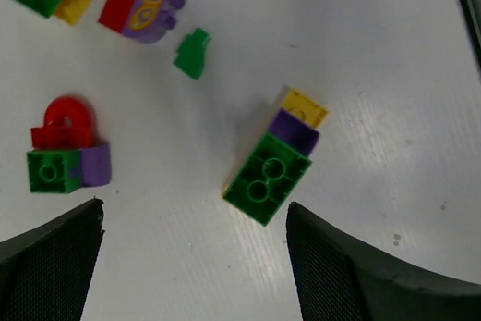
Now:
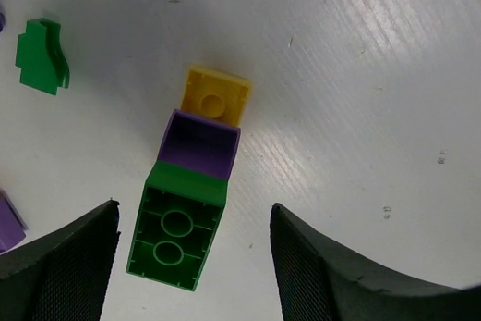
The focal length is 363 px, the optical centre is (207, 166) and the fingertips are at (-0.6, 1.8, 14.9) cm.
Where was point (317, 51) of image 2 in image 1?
[374, 104]
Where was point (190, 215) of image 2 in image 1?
[285, 164]
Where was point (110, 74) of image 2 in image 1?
[229, 79]
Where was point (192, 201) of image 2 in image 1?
[291, 153]
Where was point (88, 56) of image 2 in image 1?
[221, 63]
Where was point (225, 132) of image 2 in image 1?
[310, 131]
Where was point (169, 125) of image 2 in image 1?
[278, 111]
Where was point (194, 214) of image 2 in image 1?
[287, 165]
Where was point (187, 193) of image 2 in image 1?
[289, 148]
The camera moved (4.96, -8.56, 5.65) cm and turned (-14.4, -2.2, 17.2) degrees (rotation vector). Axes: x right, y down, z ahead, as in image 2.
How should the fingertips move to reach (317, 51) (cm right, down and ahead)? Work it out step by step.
In image 1: (374, 104)
Lens distortion: small
Corrected for the turn = (374, 104) rotated by (14.4, 2.2, -17.2) degrees = (365, -54)
Disparity in y = -54 - 51 = -105 px
Pixels from centre = -54 - 166 = -220 px
Depth = (focal length * move down - pixels from centre * move ahead) / disparity = (363 * (-8.56) - (-220) * 5.65) / (-105) = (-3107.28 - (-1243)) / (-105) = -1864.28 / (-105) = 17.8 cm
Right of the camera = (x - centre x) * depth / focal length = (317 - 207) * 17.8 / 363 = 5.4 cm
Down from the camera = (y - centre y) * depth / focal length = (51 - 166) * 17.8 / 363 = -5.6 cm
From the fingertips = (right, down, depth) - fingertips = (5.4, -5.6, 17.8) - (-0.6, 1.8, 14.9) = (6.0, -7.4, 2.9) cm
Between the fingers? no
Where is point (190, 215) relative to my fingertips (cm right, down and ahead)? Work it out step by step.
In image 1: (285, 164)
Lens distortion: small
Corrected for the turn = (285, 164) rotated by (14.4, 2.2, -17.2) degrees = (285, 45)
Disparity in y = 45 - 215 = -170 px
Pixels from centre = 45 - 166 = -121 px
Depth = (focal length * move down - pixels from centre * move ahead) / disparity = (363 * (-8.56) - (-121) * 5.65) / (-170) = (-3107.28 - (-683.65)) / (-170) = -2423.63 / (-170) = 14.3 cm
Right of the camera = (x - centre x) * depth / focal length = (190 - 207) * 14.3 / 363 = -0.7 cm
Down from the camera = (y - centre y) * depth / focal length = (215 - 166) * 14.3 / 363 = 1.9 cm
From the fingertips = (right, down, depth) - fingertips = (-0.7, 1.9, 14.3) - (-0.6, 1.8, 14.9) = (-0.1, 0.1, -0.6) cm
Between the fingers? yes
